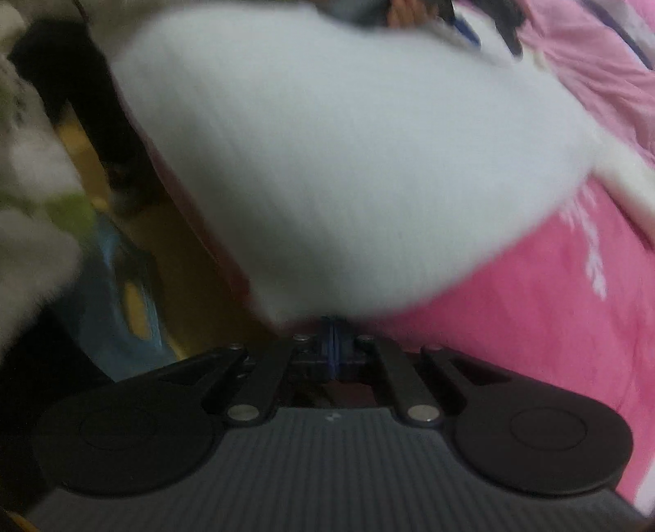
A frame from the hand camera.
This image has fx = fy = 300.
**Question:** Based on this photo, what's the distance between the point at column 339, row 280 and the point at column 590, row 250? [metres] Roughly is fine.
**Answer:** ~0.18 m

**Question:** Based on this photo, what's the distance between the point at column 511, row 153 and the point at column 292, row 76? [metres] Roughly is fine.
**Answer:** ~0.15 m

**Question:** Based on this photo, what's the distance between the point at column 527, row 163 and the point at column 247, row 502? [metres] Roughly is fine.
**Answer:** ~0.23 m

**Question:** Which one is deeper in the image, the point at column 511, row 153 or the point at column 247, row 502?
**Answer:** the point at column 511, row 153

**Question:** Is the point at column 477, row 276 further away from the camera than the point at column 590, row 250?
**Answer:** no

